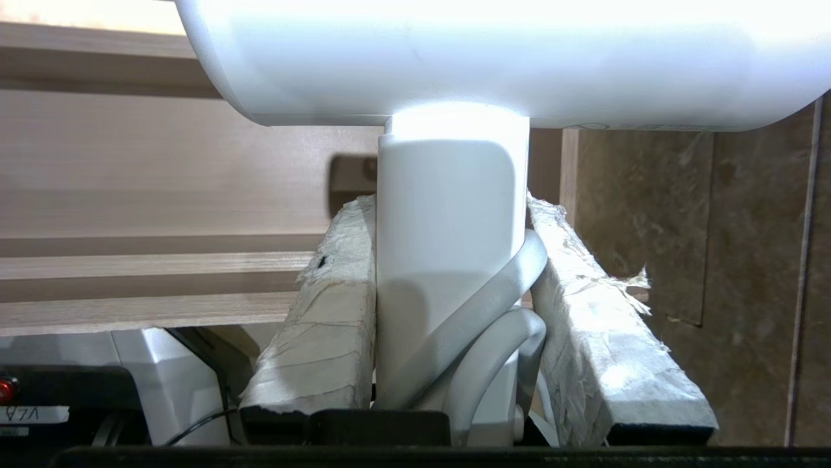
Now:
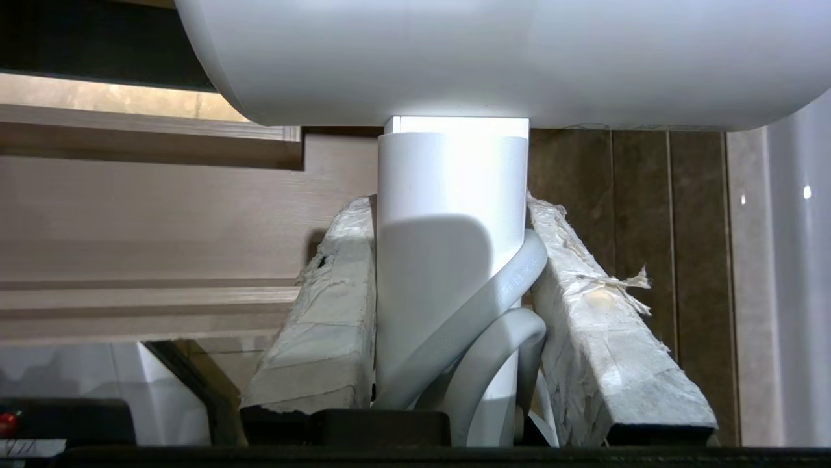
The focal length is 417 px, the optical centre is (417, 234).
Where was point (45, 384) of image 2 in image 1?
[38, 351]
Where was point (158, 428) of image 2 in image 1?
[166, 395]
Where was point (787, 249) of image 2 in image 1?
out of view
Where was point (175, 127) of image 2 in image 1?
[140, 44]
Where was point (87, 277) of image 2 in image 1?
[67, 235]
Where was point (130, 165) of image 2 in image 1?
[102, 98]
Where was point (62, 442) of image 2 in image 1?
[65, 409]
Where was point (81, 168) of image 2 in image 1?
[43, 102]
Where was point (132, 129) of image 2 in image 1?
[83, 48]
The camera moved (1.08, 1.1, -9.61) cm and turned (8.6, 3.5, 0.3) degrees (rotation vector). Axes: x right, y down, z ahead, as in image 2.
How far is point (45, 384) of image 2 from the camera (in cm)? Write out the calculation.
Same point in image 1: (38, 351)
Lens distortion: small
Without the rotation = (38, 351) rotated by (-8.6, -3.5, -0.3) degrees = (-35, 434)
Disparity in x = -35 − 45 = -80 px
Pixels from centre = -35 − 417 = -452 px
Depth = (focal length × move right − pixels from centre × move ahead) ÷ disparity = (417 × 1.08 − (-452) × (-9.61)) ÷ (-80) = (450.36 − 4343.72) ÷ (-80) = -3893.36 ÷ (-80) = 48.7 cm
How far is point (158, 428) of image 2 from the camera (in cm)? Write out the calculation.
Same point in image 1: (166, 395)
Lens distortion: small
Without the rotation = (166, 395) rotated by (-8.6, -3.5, -0.3) degrees = (110, 482)
Disparity in y = 482 − 428 = 54 px
Pixels from centre = 482 − 234 = 248 px
Depth = (focal length × move down − pixels from centre × move ahead) ÷ disparity = (417 × 1.1 − 248 × (-9.61)) ÷ 54 = (458.7 − (-2383.28)) ÷ 54 = 2841.98 ÷ 54 = 52.6 cm
